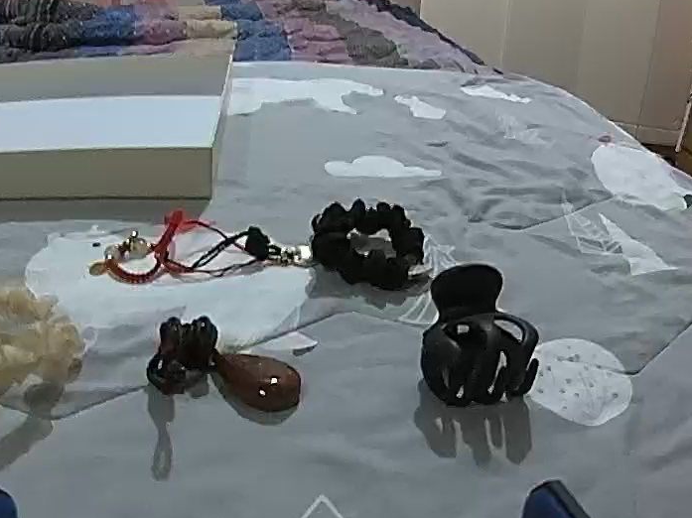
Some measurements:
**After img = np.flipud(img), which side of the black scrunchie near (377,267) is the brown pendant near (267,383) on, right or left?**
left

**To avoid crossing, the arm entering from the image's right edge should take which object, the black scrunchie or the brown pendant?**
the black scrunchie

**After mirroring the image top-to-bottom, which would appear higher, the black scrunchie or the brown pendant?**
the brown pendant

